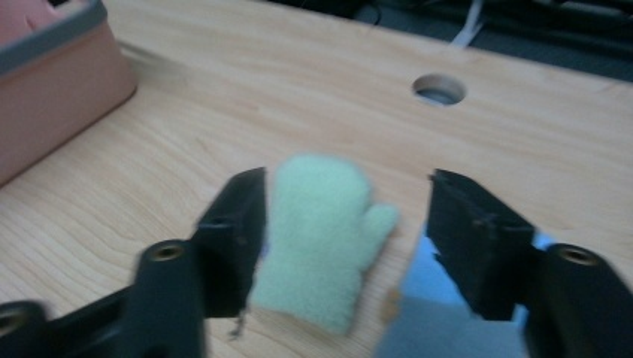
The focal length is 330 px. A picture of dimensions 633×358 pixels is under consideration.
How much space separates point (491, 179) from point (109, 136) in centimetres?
32.7

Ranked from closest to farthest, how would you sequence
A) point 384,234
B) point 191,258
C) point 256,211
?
1. point 191,258
2. point 256,211
3. point 384,234

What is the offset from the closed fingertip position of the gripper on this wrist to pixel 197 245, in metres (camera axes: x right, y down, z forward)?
(-0.034, 0.008, -0.043)

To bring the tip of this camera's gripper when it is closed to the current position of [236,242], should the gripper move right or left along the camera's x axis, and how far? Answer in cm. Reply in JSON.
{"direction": "left", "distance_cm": 2.6}

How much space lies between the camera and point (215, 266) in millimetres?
71

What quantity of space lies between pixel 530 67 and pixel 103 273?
41.6cm

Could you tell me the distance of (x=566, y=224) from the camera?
8.55 inches

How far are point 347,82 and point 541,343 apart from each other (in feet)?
0.97

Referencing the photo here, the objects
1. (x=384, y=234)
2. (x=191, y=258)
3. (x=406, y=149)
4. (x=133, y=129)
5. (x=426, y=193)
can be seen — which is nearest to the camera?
(x=191, y=258)

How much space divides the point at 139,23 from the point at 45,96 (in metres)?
0.22

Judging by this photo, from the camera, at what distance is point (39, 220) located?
0.24 meters

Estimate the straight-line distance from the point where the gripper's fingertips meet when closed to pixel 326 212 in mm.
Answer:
97

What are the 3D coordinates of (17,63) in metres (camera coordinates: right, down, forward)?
(-0.215, -0.083, 0.232)

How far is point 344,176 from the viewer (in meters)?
0.22

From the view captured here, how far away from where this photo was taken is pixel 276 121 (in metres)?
0.30

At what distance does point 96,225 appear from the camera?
0.771 ft

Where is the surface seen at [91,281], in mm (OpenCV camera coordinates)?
(-145, 67, 209)

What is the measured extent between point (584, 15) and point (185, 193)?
1.91 meters

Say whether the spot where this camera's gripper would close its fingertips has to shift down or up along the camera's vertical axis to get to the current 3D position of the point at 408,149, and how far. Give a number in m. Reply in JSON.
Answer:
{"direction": "up", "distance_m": 0.030}

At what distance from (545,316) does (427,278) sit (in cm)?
13.7

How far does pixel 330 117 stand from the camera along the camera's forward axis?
29.7 cm

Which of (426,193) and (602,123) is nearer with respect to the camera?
(426,193)

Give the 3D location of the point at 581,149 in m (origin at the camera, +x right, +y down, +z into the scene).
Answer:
(0.212, -0.023, 0.257)

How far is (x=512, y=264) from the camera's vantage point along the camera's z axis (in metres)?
0.07

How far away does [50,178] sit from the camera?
26.6cm

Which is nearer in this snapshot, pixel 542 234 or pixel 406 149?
pixel 542 234
